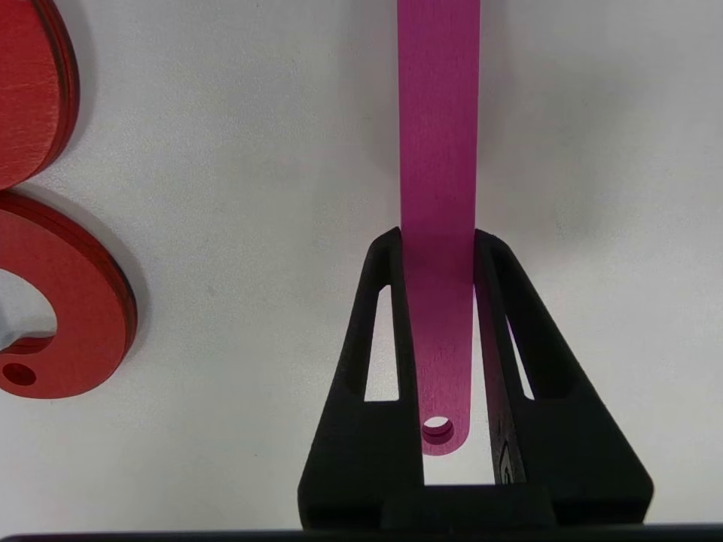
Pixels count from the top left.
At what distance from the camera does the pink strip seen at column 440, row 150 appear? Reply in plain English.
0.103 metres from the camera.

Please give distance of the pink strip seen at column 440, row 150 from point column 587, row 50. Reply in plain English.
That's roughly 0.047 metres.

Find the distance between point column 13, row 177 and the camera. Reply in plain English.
0.130 metres, roughly.

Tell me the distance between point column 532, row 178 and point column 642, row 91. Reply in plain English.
That's roughly 0.034 metres.

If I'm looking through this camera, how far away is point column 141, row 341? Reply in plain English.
Looks like 0.165 metres.

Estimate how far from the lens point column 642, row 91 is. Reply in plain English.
It's 0.115 metres away.

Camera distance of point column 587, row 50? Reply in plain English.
Looks like 0.112 metres.

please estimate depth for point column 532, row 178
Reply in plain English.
The camera is 0.129 metres from point column 532, row 178.

